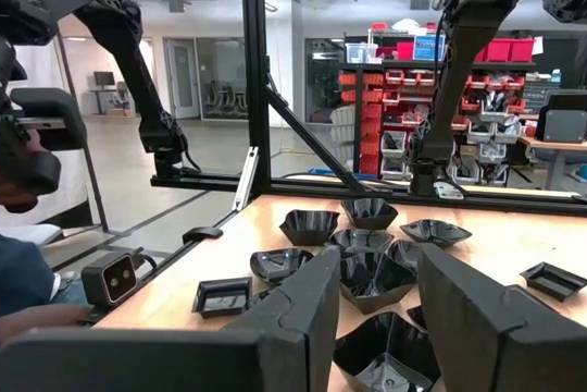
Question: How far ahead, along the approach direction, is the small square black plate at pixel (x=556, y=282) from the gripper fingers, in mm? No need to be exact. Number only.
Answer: 288

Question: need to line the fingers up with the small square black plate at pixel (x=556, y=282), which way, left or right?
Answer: right

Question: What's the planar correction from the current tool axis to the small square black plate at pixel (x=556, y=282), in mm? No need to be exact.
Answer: right 261 / down 202

